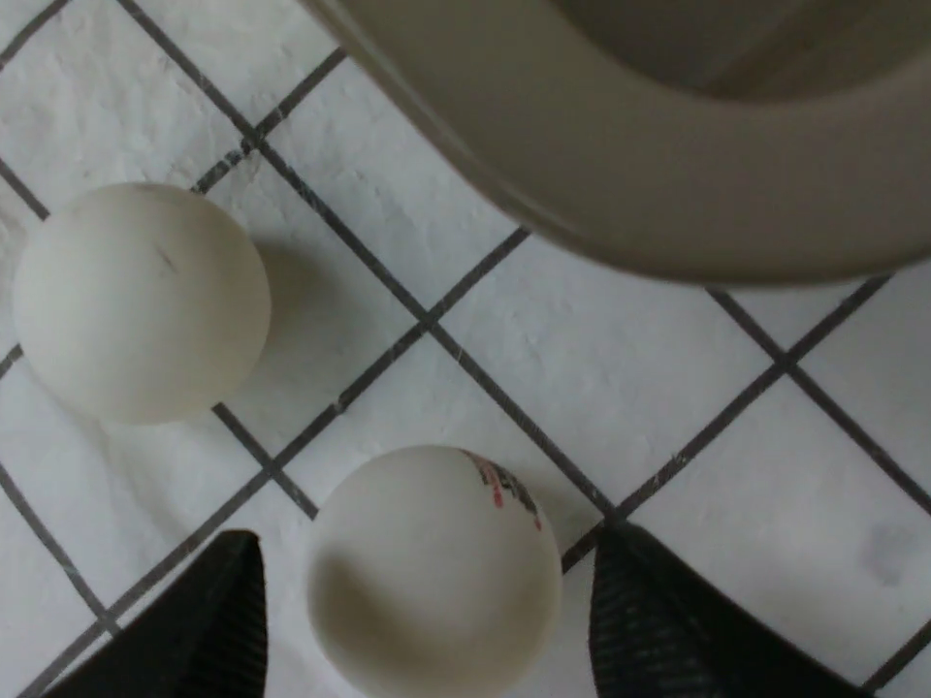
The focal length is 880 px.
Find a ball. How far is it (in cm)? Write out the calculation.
Pixel: (142, 284)
Endpoints: (14, 303), (270, 303)
Apparent size = 270 - 14 = 256 px
True size ≈ 4.0 cm
Depth = focal length × true size / apparent size = 880 × 4.0 / 256 = 13.8 cm
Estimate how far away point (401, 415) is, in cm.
16.7
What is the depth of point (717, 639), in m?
0.086
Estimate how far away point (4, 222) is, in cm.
17.2
